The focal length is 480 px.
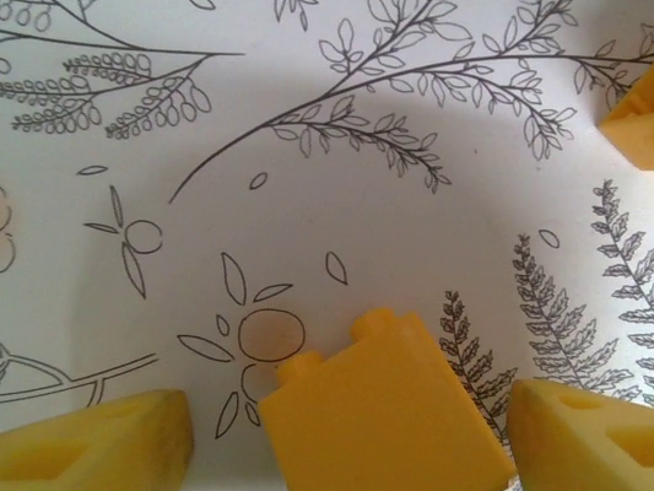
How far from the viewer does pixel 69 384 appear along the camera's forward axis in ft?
0.306

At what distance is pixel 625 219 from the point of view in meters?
0.094

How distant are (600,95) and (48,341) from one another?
11.6cm

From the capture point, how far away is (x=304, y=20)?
8.5 cm

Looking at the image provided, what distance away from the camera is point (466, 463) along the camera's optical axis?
75 mm

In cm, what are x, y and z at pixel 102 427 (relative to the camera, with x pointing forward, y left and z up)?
(7.5, 3.4, -2.8)

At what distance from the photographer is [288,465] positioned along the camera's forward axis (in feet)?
0.262

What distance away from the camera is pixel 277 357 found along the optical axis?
95 mm

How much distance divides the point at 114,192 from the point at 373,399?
0.194 feet

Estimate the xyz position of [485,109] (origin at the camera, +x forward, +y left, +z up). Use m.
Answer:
(0.089, -0.030, 0.026)

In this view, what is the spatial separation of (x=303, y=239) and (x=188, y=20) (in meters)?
0.045

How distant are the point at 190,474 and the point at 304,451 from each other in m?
0.032

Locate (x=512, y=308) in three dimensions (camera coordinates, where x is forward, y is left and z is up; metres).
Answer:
(0.096, -0.037, -0.013)

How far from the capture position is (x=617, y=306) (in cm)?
9.7

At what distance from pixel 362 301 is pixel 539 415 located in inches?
1.44

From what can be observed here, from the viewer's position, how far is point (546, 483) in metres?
0.079

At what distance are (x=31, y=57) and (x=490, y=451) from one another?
10.2 centimetres

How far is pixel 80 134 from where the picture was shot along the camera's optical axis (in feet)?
0.284
